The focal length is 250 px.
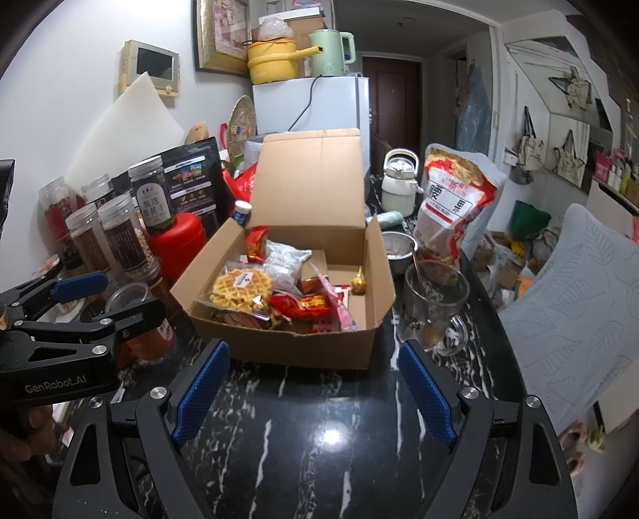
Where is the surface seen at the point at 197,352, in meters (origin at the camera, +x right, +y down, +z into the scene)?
(-0.181, 0.124, 0.337)

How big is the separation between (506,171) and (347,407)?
209.4 cm

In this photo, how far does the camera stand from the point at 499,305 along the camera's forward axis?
116.0cm

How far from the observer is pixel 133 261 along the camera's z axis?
0.292m

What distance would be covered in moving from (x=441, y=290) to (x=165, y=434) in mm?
338

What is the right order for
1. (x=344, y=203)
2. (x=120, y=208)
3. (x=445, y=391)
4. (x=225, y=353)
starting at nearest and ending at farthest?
(x=445, y=391) → (x=225, y=353) → (x=120, y=208) → (x=344, y=203)

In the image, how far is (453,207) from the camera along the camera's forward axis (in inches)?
14.24

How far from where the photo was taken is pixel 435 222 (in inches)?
15.25

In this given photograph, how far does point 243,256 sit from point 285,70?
2.906ft

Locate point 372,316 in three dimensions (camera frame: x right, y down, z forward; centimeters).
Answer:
(7.3, 5.5, 30.1)

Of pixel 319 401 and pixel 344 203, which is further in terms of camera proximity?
pixel 344 203

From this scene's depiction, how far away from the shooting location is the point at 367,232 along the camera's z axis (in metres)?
0.418

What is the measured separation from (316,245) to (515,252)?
2.044m

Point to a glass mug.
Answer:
[433, 307]

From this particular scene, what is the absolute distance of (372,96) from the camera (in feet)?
9.598

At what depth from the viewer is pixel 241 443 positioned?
22.9cm

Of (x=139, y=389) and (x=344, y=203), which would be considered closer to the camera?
(x=139, y=389)

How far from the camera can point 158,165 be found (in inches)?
11.31
